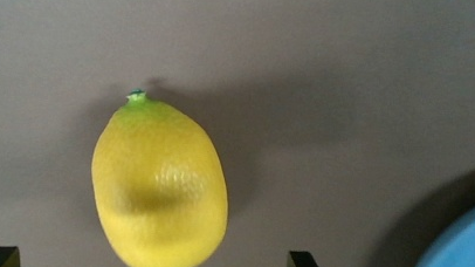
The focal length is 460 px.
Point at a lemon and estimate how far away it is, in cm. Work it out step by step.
Pixel: (159, 184)
Edges: (95, 194), (221, 168)
Size in pixels = √((221 - 95)² + (194 - 168)²) = 129 px
Actual size ≈ 5.8 cm
Depth = focal length × actual size / size in pixels = 460 × 5.8 / 129 = 20.7 cm
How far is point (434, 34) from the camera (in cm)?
22.4
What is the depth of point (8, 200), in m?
0.261
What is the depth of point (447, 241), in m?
0.241
